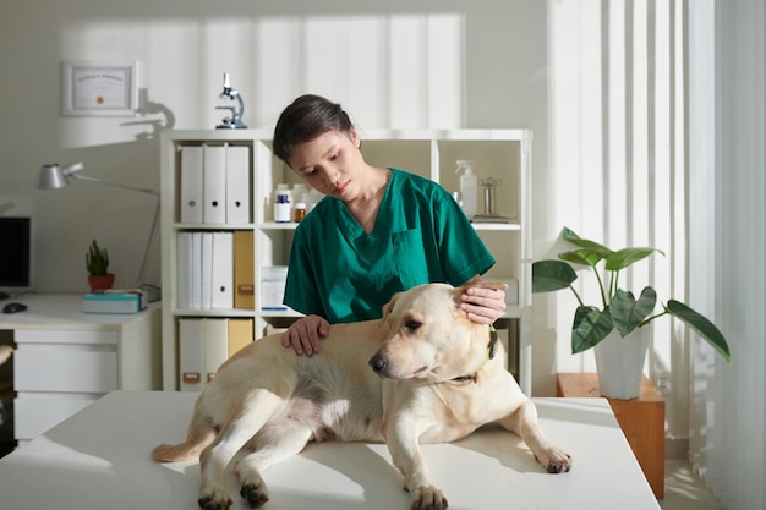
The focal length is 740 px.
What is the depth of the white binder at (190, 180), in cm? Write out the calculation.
Opposite edges: (192, 145), (192, 223)
Actual size: about 33.2 cm
Size in the image = 223 - 145 = 78 px
Depth = focal length * actual size / size in the image = 740 * 33.2 / 78 = 315.0 cm
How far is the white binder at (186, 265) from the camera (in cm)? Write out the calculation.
Opposite edges: (184, 231), (184, 309)
Actual size: about 33.3 cm
Size in the image = 309 - 231 = 78 px
Depth = focal length * actual size / size in the image = 740 * 33.3 / 78 = 315.9 cm
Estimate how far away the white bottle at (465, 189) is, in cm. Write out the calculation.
Opposite edges: (464, 159), (471, 220)
Actual size: about 26.4 cm
Size in the image = sqrt((471 - 464)^2 + (220 - 159)^2) = 61 px
Depth = focal length * actual size / size in the image = 740 * 26.4 / 61 = 320.3 cm
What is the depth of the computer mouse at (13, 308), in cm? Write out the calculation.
Opposite edges: (2, 309), (27, 306)
Actual size: about 10.5 cm
Size in the image = sqrt((27 - 2)^2 + (309 - 306)^2) = 25 px
Depth = focal length * actual size / size in the image = 740 * 10.5 / 25 = 310.8 cm
